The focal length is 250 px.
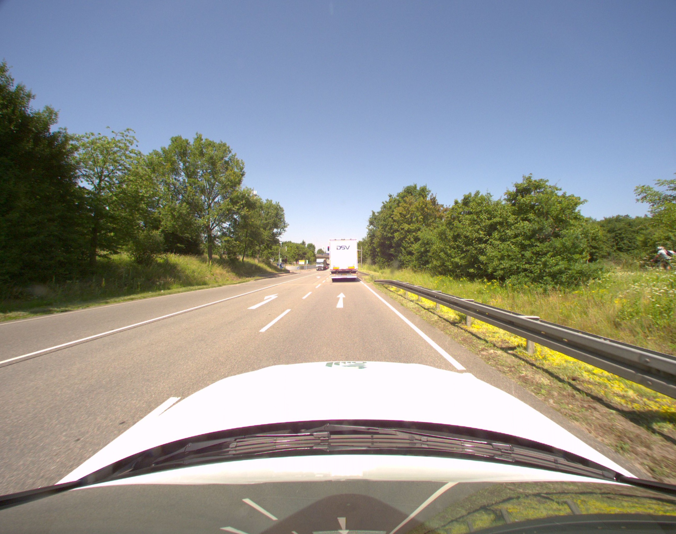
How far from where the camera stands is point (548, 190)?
10146mm

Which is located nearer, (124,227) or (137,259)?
(124,227)

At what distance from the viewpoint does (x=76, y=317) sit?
26.1 ft

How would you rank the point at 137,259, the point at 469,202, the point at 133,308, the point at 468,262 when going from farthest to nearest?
the point at 137,259, the point at 469,202, the point at 468,262, the point at 133,308

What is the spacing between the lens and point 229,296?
1328 cm

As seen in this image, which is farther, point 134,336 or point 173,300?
point 173,300

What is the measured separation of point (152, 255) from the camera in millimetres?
20067

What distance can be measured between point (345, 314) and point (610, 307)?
6553 mm

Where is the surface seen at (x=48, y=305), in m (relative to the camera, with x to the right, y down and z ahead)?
(-11.80, 1.58, 10.13)

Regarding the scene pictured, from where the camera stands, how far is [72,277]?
12576 mm

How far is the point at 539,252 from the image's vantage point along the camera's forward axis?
9.38 m

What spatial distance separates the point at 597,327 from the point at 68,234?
69.8ft

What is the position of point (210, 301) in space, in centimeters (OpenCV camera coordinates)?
(-590, 158, 1125)

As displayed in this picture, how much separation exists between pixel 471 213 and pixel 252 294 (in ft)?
45.2

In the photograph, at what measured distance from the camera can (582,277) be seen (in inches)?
372

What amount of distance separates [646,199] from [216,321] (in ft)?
66.8

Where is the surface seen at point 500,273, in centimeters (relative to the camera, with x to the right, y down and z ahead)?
(630, 32, 1010)

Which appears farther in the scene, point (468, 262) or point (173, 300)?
point (468, 262)

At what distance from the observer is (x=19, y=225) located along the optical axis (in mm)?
10315

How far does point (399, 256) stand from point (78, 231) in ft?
84.5

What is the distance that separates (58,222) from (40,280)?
2929 millimetres

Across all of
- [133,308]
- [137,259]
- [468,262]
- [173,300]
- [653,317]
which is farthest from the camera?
[137,259]

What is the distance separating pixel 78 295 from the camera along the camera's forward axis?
40.1ft
